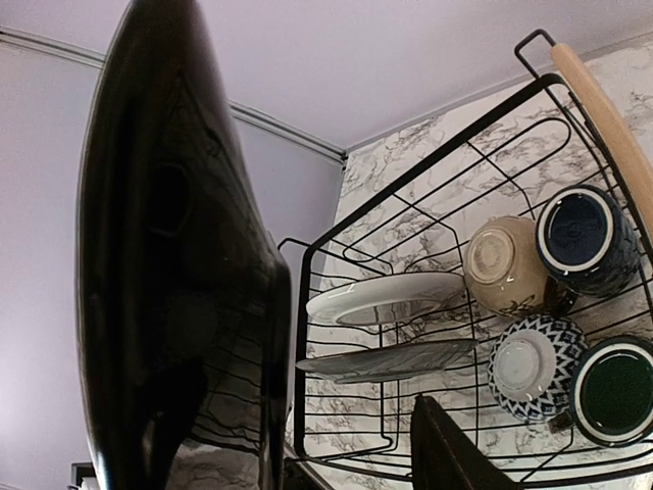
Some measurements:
* **end effector to the blue patterned bowl at (536, 354) axial (millimeters):** 128
* **gripper lateral delta to the white plate at (411, 295) (millimeters; use signs: + is left):** -98
* **Euclidean distance to the beige bowl at (506, 278) from fingertips (millimeters):** 282
* **the blue patterned bowl at (536, 354) left/right of gripper:** right
